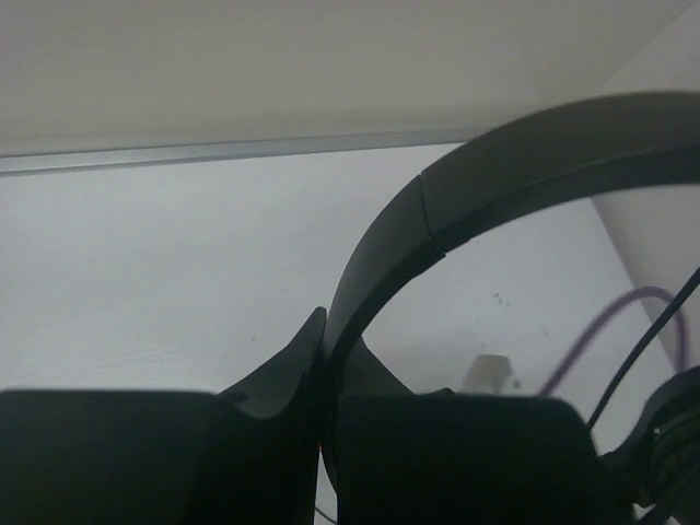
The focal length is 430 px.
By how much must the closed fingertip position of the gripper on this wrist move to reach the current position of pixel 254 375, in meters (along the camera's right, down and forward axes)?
(-0.013, 0.006, -0.062)

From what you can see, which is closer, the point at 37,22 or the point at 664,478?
the point at 664,478

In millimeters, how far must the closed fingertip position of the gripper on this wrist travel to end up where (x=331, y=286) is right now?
463

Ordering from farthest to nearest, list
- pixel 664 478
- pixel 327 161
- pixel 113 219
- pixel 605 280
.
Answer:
pixel 605 280
pixel 327 161
pixel 113 219
pixel 664 478

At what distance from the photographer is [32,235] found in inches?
20.55

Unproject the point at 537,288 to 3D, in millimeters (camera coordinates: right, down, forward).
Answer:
(314, 36, 716)

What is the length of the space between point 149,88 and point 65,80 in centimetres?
8.7

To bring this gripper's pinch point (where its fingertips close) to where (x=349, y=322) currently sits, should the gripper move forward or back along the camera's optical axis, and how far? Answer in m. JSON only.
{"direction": "back", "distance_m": 0.062}

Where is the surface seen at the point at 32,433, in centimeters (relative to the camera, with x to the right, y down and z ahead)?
(-2.4, 1.2, 3.2)

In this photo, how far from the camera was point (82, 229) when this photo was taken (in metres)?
0.542

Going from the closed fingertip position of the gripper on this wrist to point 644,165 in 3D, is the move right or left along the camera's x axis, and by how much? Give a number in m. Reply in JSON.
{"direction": "right", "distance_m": 0.048}

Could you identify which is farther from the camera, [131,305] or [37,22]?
[131,305]

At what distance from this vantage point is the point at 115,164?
58.6cm

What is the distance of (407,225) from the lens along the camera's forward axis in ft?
0.265

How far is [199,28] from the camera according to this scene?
459 mm

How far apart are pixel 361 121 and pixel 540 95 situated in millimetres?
340

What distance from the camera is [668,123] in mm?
63

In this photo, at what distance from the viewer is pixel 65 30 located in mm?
418

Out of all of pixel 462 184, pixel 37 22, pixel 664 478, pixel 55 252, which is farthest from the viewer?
pixel 55 252

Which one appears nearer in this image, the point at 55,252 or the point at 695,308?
the point at 55,252

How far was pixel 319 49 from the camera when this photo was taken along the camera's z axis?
21.08 inches

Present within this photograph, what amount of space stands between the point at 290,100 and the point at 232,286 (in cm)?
27.5

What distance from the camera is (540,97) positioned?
2.557ft

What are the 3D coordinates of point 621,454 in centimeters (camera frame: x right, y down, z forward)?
(9.4, 6.5, 14.7)

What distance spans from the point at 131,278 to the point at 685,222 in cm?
84.9

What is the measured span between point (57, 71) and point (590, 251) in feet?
2.766

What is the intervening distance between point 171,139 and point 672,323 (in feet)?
2.868
